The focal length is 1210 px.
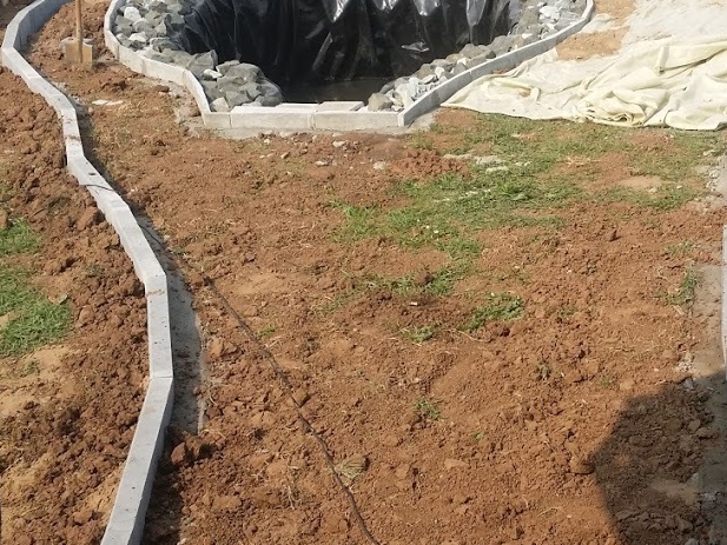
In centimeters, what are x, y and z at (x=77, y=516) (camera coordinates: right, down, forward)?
(-107, 92, 480)

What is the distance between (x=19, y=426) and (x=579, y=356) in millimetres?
2452

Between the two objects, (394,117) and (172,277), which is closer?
(172,277)

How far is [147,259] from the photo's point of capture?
6.64m

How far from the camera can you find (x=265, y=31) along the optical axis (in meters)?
13.2

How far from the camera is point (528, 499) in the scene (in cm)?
456

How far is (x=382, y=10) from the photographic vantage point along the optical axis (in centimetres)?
1348

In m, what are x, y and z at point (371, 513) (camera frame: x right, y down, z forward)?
(0.04, 0.90, 4.59)

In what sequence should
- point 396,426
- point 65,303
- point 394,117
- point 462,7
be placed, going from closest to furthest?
1. point 396,426
2. point 65,303
3. point 394,117
4. point 462,7

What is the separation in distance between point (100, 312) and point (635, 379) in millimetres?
2744

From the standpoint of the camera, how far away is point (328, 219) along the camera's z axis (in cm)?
729

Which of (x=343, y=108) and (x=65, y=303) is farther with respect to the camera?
(x=343, y=108)

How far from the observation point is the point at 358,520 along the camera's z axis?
4.55 meters

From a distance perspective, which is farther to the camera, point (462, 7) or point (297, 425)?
point (462, 7)

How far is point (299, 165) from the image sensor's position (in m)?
8.22

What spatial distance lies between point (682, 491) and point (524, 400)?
35.8 inches

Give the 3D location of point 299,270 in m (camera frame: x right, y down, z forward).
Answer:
(-0.34, -0.01, 6.65)

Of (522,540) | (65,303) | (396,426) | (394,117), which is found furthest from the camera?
(394,117)

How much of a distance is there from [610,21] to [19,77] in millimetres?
5137

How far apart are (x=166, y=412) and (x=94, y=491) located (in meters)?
0.45

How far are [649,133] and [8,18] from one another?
692cm

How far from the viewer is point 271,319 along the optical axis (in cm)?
611

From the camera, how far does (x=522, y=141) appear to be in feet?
27.1
